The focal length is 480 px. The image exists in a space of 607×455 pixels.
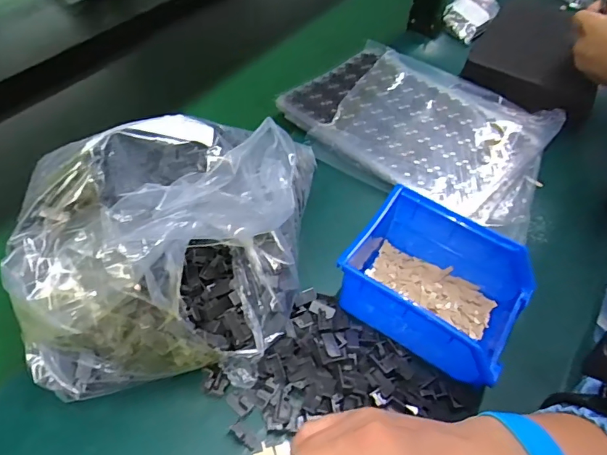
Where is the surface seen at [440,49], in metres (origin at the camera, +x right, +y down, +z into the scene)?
(0.199, -0.260, 0.690)

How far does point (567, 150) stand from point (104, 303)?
0.60 metres

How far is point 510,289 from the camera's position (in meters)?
0.41

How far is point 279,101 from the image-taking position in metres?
0.56

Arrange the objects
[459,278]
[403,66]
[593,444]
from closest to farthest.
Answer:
[593,444] → [459,278] → [403,66]

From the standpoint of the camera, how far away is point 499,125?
532 mm

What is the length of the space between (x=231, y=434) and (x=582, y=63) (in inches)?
21.92

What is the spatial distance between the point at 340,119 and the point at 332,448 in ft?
1.34

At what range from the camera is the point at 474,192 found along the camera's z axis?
0.50 meters

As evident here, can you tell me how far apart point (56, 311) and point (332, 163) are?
0.31m

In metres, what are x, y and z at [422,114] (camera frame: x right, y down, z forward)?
(0.141, -0.133, 0.560)

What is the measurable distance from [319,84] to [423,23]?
0.696 ft

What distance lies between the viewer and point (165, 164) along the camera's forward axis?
38.1 centimetres

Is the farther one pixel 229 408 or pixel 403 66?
pixel 403 66

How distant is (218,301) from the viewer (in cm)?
36.6

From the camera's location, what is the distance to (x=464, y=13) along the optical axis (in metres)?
0.73

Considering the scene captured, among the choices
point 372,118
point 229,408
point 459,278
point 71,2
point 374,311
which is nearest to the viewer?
point 229,408

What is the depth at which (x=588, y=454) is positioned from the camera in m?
0.25

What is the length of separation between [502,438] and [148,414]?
239 mm

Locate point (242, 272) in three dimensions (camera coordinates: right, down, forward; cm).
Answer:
(-4.5, 3.3, 34.6)

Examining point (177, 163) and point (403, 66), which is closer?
point (177, 163)

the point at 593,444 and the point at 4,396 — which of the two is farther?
the point at 4,396

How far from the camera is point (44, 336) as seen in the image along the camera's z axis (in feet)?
1.06
